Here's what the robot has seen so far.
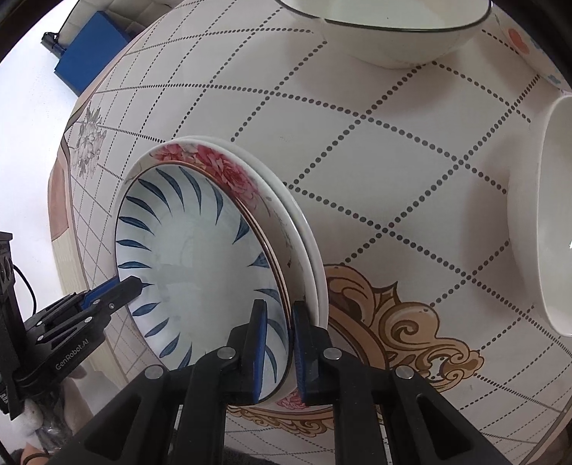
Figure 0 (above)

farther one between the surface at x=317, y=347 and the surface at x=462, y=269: the surface at x=462, y=269
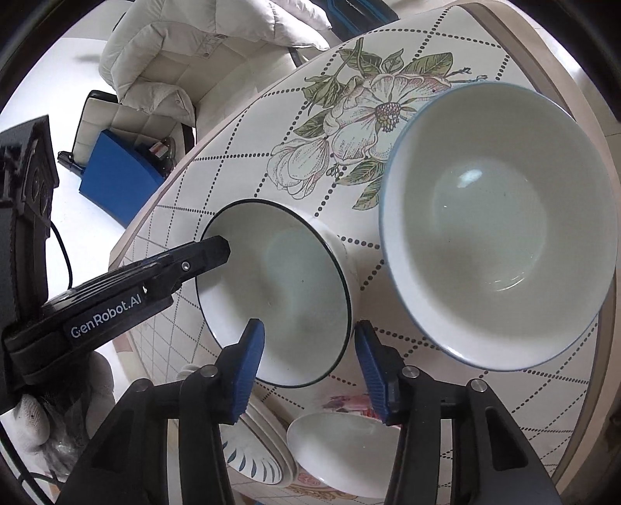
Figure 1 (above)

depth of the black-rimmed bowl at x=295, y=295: 164 millimetres
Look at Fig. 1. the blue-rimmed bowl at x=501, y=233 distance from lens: 108 millimetres
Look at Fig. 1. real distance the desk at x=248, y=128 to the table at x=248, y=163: 33 millimetres
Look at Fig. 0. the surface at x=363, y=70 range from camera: 113 millimetres
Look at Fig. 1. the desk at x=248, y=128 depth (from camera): 181 millimetres
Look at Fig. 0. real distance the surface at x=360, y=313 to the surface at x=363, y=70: 152 millimetres
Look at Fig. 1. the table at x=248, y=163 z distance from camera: 188 millimetres
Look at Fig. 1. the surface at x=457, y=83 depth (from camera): 99 millimetres
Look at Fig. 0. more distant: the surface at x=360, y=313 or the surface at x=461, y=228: the surface at x=360, y=313
